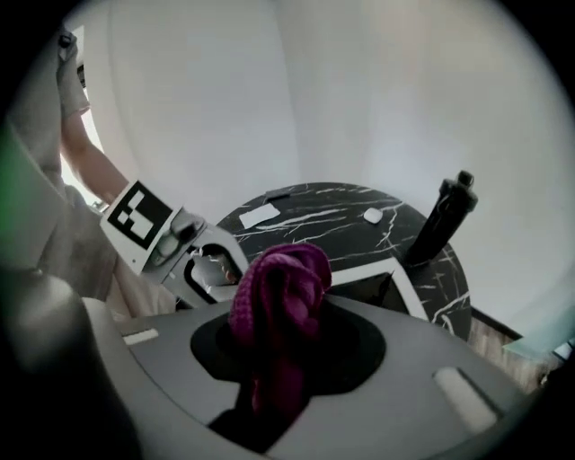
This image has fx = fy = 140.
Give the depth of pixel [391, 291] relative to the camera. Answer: About 15.5 centimeters.
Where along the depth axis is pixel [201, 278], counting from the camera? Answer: About 30.5 centimeters.
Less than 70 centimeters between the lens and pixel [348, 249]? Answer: Yes.
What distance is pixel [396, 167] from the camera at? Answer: About 53.4 centimeters.
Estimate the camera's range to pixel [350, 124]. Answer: About 57.0 centimeters.
